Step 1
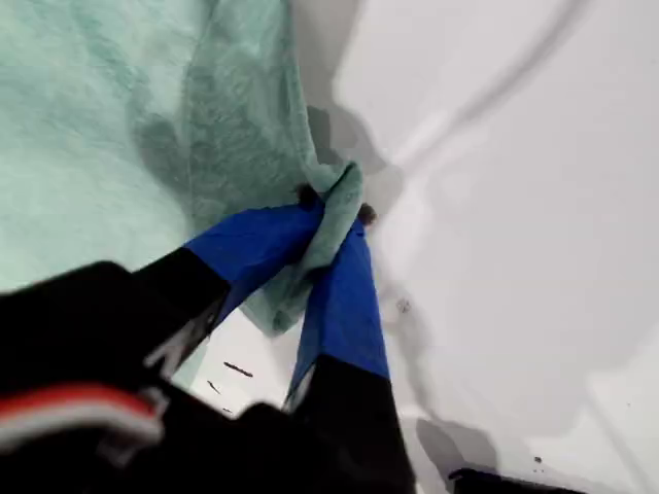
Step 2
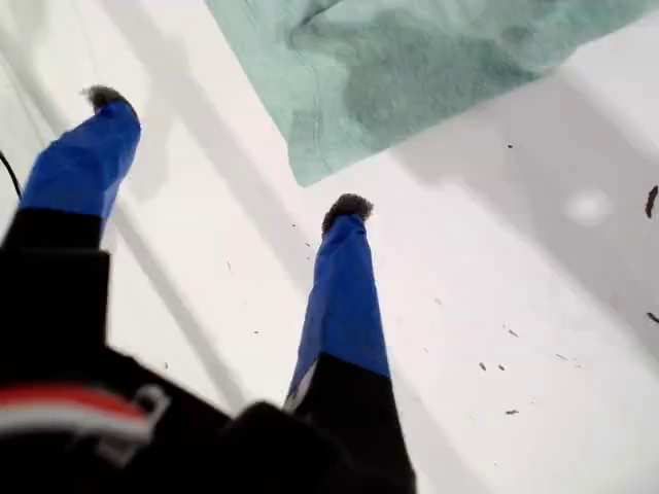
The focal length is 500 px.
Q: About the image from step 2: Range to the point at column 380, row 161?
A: approx. 23.4 cm
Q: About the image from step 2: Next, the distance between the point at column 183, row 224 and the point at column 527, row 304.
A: approx. 22.6 cm
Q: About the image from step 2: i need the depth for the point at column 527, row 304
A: approx. 22.4 cm
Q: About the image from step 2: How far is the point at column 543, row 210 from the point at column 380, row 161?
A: approx. 7.3 cm
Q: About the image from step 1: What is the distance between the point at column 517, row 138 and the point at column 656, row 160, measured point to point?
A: approx. 4.3 cm
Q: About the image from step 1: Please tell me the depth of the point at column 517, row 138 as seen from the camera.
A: approx. 17.2 cm
